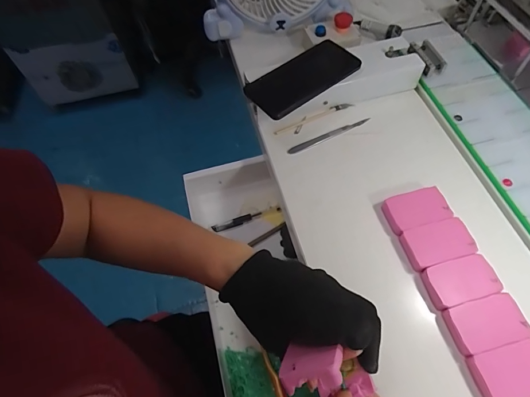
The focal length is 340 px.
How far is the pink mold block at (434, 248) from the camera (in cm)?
39.0
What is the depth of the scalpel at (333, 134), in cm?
48.6
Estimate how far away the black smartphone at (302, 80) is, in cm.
48.2
